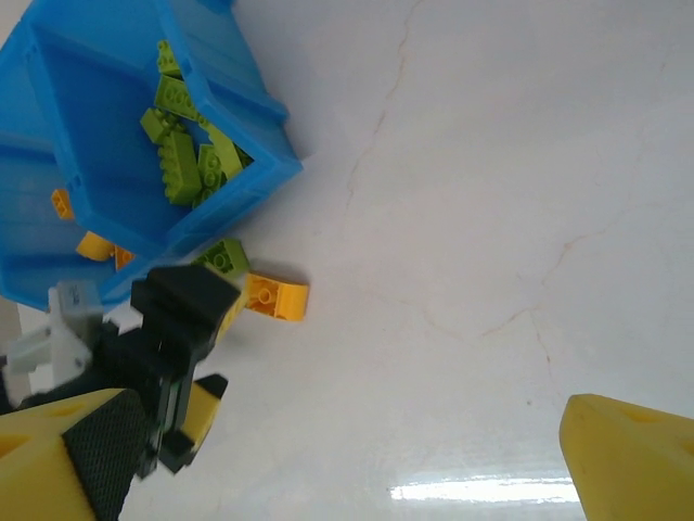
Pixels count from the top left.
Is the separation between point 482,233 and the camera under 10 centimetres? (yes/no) No
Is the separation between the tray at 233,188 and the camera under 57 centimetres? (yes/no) Yes
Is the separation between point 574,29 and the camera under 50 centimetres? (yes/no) Yes
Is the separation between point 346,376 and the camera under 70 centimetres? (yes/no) Yes
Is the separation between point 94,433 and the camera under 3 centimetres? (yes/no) No
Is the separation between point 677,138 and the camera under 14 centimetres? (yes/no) No
